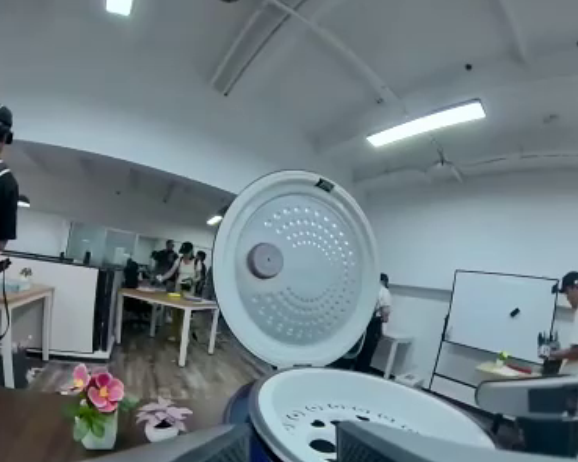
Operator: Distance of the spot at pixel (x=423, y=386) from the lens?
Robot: 2294 mm
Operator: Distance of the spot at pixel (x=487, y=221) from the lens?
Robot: 2493 mm
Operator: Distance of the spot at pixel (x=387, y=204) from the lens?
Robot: 3795 mm
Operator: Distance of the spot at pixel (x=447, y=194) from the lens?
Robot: 3037 mm
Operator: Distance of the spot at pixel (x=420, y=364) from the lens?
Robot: 2492 mm
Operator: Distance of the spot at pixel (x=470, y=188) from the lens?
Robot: 2803 mm
